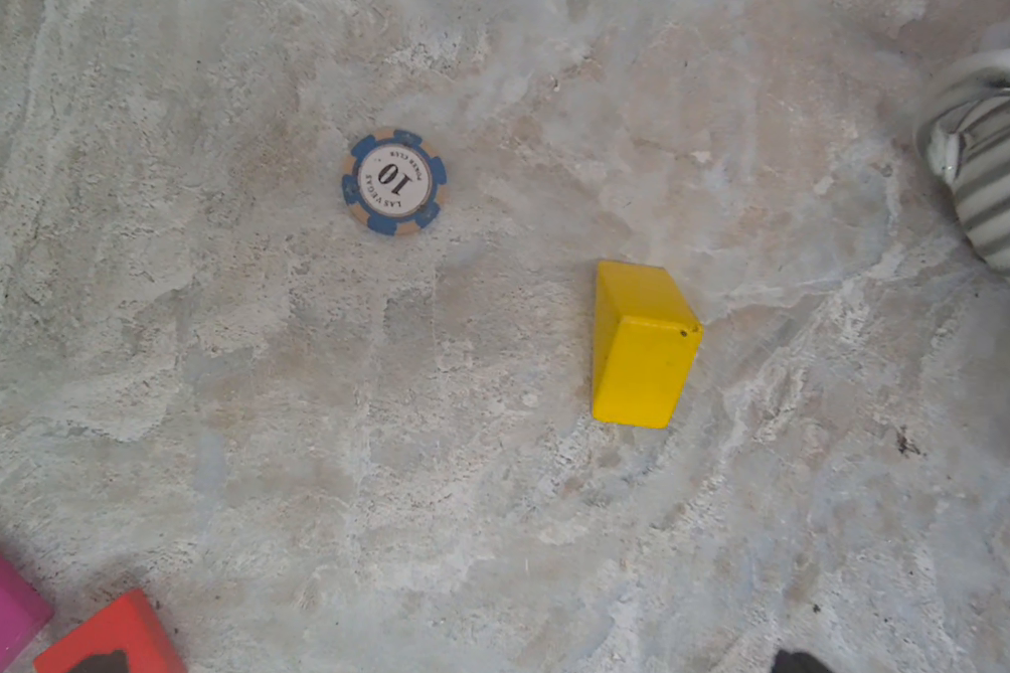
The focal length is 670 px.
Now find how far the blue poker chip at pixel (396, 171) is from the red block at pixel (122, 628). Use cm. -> 16.6
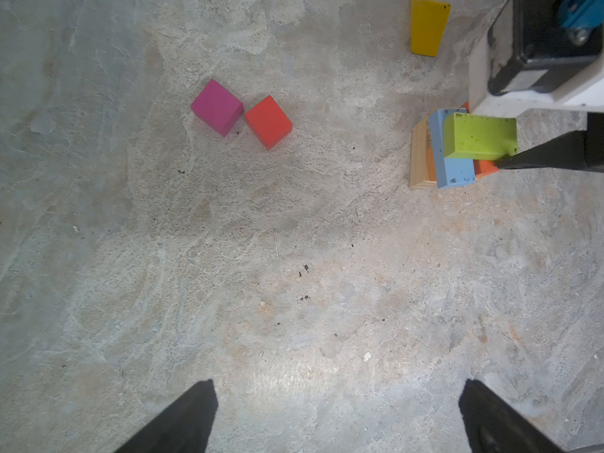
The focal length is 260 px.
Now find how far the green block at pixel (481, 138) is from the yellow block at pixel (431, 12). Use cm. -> 14.4
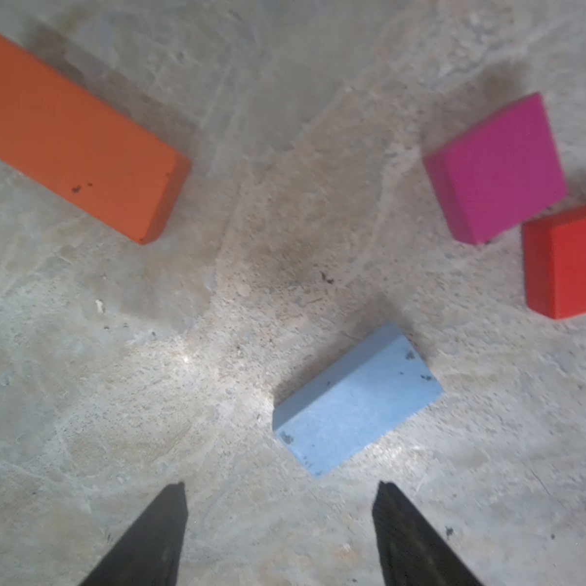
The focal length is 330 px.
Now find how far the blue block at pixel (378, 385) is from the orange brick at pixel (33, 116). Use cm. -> 13.6
